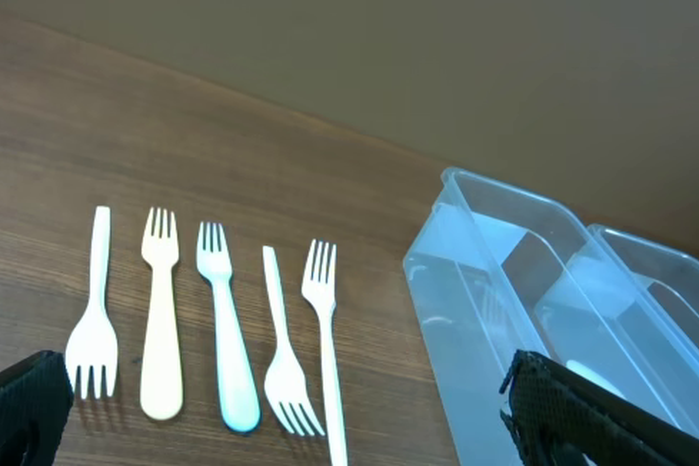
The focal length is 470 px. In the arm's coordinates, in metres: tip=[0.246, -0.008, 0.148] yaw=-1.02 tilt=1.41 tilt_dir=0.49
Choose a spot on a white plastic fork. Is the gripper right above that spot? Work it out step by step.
White plastic fork: pixel (93, 338)
Spot straight below the gripper: below the image
Error right in the image ≈ -0.060 m
Error up in the image ≈ 0.110 m
Image right, in the arm's axes = (cos(yaw), sin(yaw)) = (cos(-1.02), sin(-1.02)) = (0.523, -0.852)
Image up, in the arm's axes = (-sin(yaw), cos(yaw)) = (0.852, 0.523)
Move = error right × image right + error up × image up = -0.060 × (0.523, -0.852) + 0.110 × (0.852, 0.523) = (0.062, 0.109) m
Goal = tip + move = (0.246, -0.008) + (0.062, 0.109) = (0.308, 0.101) m
Length of the move = √(0.062² + 0.109²) = 0.125 m
Lined up (within 0.02 m)? 0.125 ≥ 0.02, so no
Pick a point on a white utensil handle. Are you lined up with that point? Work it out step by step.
White utensil handle: pixel (239, 402)
Spot straight below the gripper: below the image
Error right in the image ≈ 0.026 m
Error up in the image ≈ 0.091 m
Image right, in the arm's axes = (cos(yaw), sin(yaw)) = (cos(-1.02), sin(-1.02)) = (0.523, -0.852)
Image up, in the arm's axes = (-sin(yaw), cos(yaw)) = (0.852, 0.523)
Move = error right × image right + error up × image up = 0.026 × (0.523, -0.852) + 0.091 × (0.852, 0.523) = (0.091, 0.025) m
Goal = tip + move = (0.246, -0.008) + (0.091, 0.025) = (0.337, 0.017) m
Length of the move = √(0.091² + 0.025²) = 0.094 m
Lined up (within 0.02 m)? 0.094 ≥ 0.02, so no
